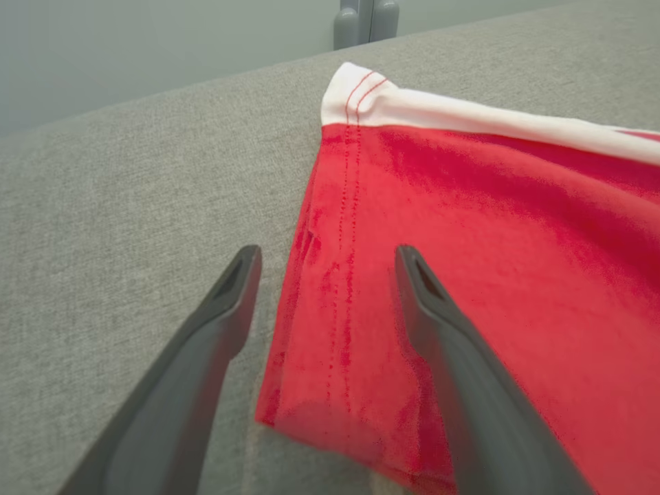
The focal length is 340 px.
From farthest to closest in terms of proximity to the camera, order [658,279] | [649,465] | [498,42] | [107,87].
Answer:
[107,87], [498,42], [658,279], [649,465]

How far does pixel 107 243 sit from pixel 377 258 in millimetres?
109

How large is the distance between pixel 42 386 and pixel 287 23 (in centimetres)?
51.3

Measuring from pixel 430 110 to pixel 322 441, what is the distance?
0.135 m

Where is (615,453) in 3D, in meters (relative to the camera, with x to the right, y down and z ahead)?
(0.079, 0.057, 0.093)

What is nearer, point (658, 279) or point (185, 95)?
point (658, 279)

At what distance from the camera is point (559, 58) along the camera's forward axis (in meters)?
0.212

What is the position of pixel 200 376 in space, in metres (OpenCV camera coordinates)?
(-0.025, 0.025, 0.064)

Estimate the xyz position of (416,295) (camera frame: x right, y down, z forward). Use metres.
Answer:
(0.022, 0.012, 0.088)

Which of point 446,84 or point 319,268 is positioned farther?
point 446,84

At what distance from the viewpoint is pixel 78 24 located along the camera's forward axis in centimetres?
36.2

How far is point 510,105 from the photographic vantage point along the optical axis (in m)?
0.180

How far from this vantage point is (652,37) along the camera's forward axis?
0.761ft

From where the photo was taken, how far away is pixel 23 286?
123 millimetres

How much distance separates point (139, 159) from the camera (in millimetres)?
161

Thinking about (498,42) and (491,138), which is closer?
(491,138)

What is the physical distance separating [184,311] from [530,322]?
11.8 cm

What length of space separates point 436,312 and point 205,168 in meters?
0.125

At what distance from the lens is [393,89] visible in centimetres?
15.2

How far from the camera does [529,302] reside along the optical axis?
115mm

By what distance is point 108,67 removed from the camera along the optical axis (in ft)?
1.359

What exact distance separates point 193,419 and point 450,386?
0.166 ft

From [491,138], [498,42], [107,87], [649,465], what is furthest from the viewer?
[107,87]
